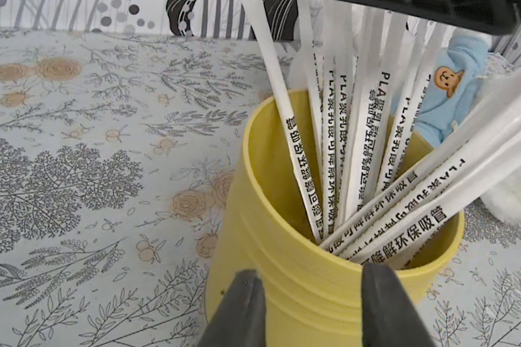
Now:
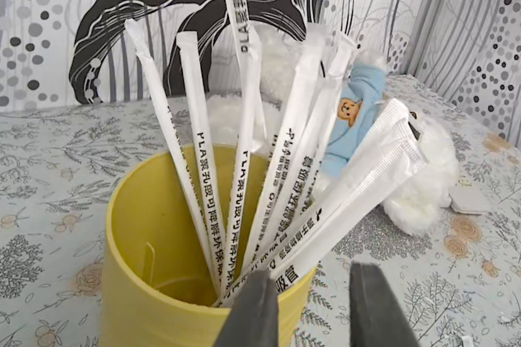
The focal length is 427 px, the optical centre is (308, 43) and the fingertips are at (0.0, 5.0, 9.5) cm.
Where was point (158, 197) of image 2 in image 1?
[269, 138]
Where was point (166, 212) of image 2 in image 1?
[275, 154]
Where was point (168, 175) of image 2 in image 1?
[275, 117]
